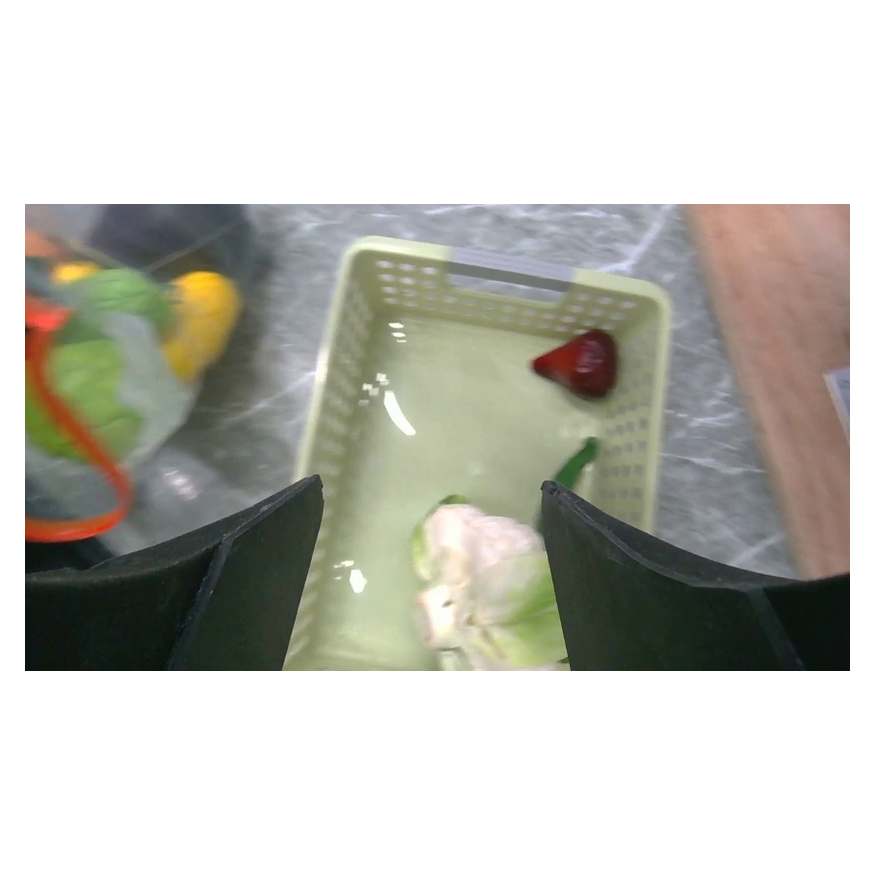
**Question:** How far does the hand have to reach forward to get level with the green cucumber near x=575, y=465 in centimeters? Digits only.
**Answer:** 10.7

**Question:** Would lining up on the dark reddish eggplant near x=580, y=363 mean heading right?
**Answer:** Yep

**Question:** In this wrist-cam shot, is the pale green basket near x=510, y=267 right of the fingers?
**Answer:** Yep

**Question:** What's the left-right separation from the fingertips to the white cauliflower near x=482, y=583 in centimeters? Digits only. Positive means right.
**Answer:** 2.6

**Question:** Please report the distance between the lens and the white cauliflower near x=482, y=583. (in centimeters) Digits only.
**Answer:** 22.3

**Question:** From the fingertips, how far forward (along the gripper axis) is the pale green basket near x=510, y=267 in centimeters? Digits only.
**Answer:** 16.9

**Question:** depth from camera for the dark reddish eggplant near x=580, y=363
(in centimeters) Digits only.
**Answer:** 29.8

